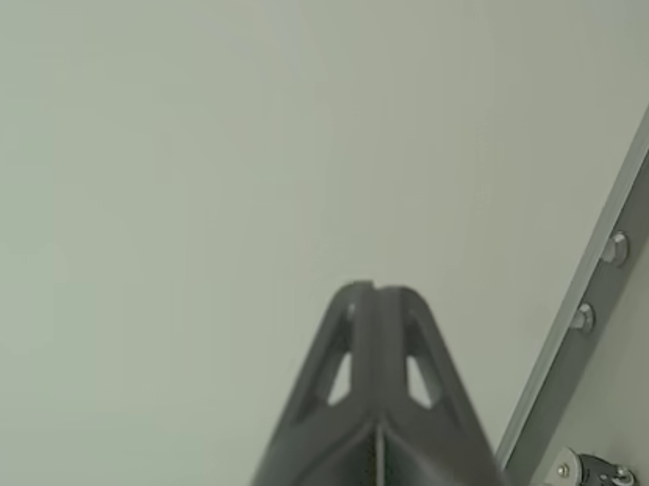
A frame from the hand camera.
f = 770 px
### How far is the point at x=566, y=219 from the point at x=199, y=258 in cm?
~36.8 cm

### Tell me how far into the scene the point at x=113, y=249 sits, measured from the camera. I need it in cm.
~73.5 cm

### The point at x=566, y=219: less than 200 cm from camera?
yes

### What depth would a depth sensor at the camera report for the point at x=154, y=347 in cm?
~80.3 cm

